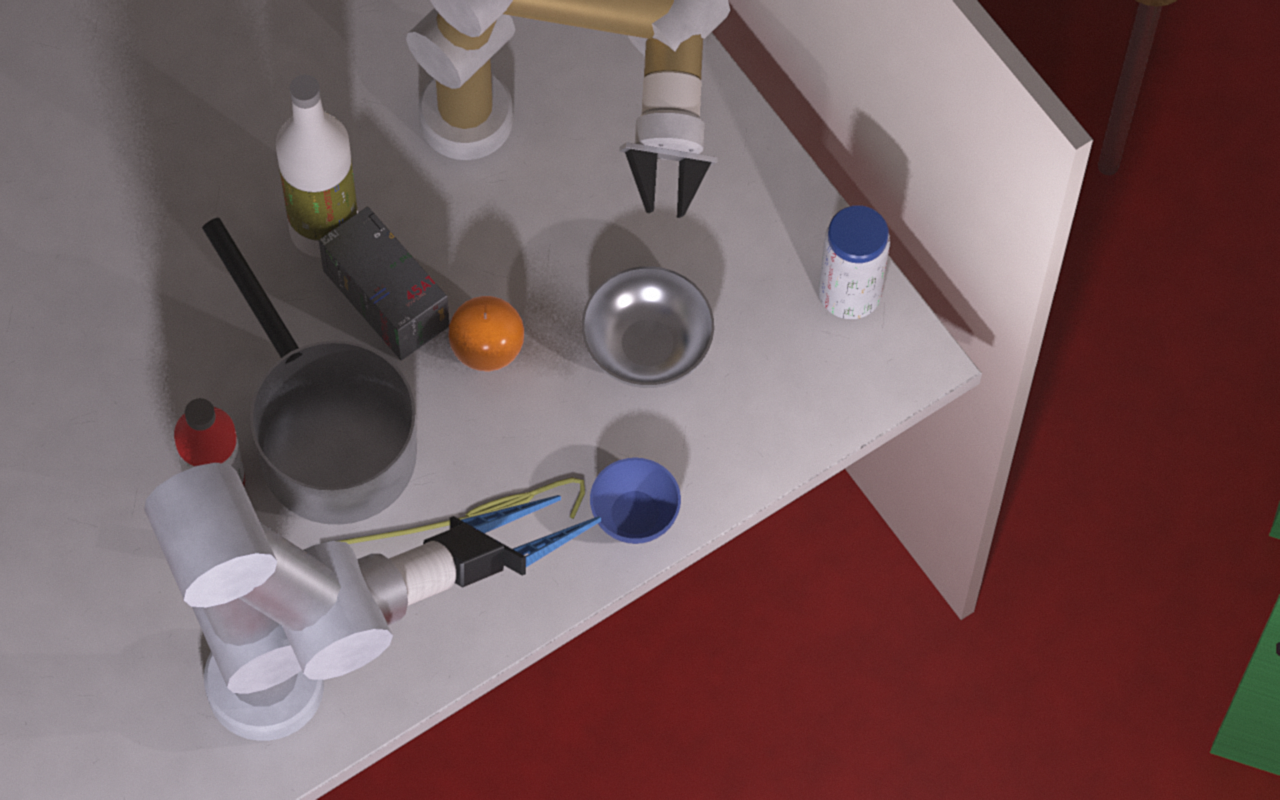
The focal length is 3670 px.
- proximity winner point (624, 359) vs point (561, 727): point (624, 359)
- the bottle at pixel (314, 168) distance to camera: 3.8 metres
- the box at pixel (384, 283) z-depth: 3.9 metres
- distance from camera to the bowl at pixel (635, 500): 3.8 metres
